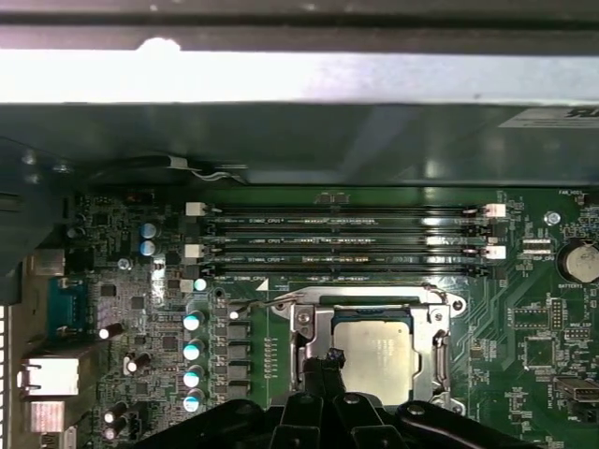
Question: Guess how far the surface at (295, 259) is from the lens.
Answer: ~197 millimeters

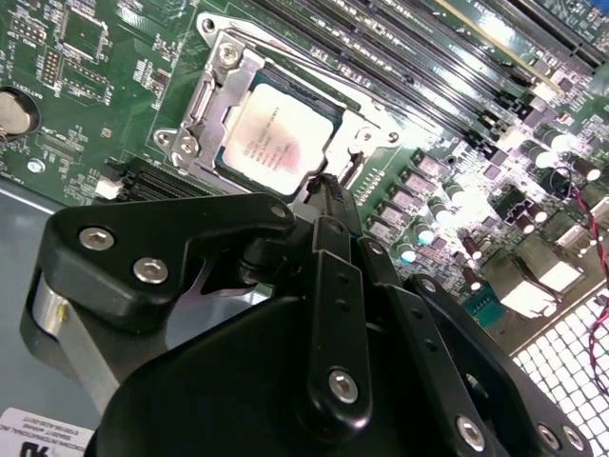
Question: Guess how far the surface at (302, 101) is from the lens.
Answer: ~167 millimeters

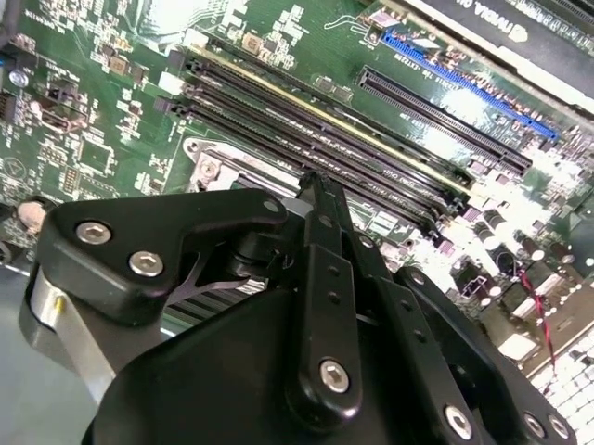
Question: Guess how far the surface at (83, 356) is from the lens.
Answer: ~70 millimeters

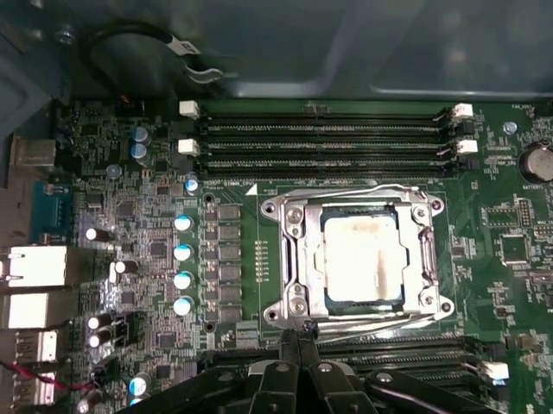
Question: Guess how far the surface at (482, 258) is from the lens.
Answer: ~193 millimeters

